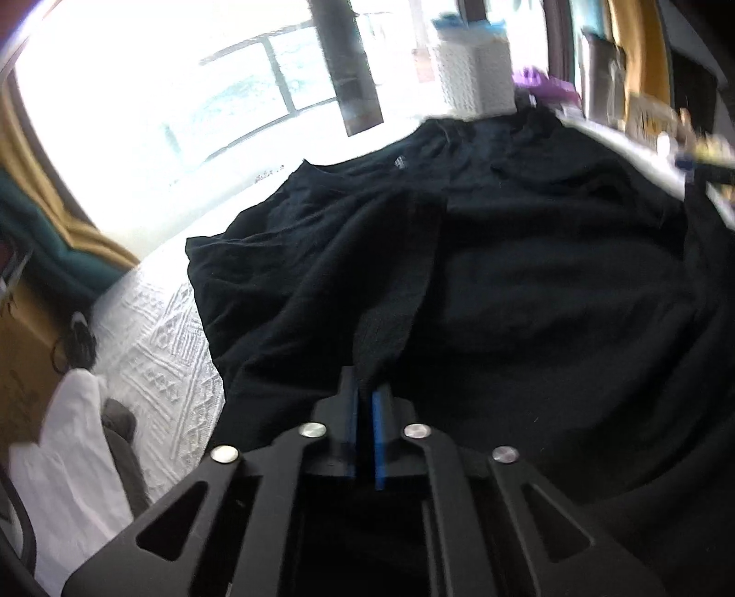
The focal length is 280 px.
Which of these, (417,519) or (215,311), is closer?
(417,519)

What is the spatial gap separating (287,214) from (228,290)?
0.100 m

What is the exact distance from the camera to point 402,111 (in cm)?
44.3

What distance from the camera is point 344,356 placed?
0.136 metres

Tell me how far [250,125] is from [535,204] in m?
0.397

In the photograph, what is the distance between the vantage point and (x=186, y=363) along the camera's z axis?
17.1cm

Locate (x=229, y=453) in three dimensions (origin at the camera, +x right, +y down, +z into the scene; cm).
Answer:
(-3.5, 3.9, 6.0)

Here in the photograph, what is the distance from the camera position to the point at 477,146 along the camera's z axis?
9.81 inches

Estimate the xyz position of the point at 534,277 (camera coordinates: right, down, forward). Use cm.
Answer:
(9.9, -1.6, 14.3)

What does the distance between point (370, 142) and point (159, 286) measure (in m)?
0.305

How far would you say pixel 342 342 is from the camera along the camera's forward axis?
13.7cm

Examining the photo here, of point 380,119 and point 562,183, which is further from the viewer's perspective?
point 380,119

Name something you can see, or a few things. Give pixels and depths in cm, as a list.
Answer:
- shirt [528,285]: 14.1 cm

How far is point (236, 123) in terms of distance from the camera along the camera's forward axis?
0.326 metres

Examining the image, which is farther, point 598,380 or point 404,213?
point 404,213

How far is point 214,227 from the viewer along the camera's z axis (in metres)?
0.286

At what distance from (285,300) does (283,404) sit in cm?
6.7

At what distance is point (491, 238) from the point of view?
16.9 cm
